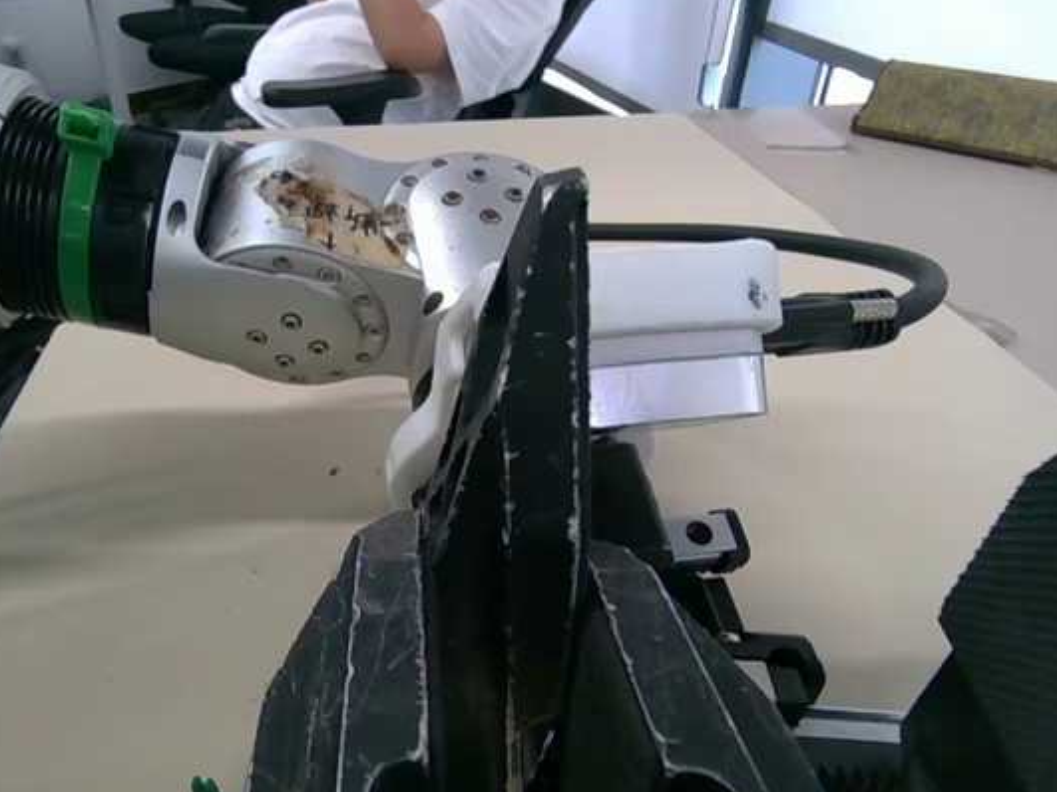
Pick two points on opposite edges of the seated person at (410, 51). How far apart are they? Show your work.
True size ~ 45.0 cm
Edge pixels: (252, 55), (542, 49)
Size in pixels = sqrt((542 - 252)**2 + (55 - 49)**2) = 290 px
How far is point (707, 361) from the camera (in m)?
0.118
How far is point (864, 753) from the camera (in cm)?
11.5
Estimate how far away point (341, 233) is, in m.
0.200
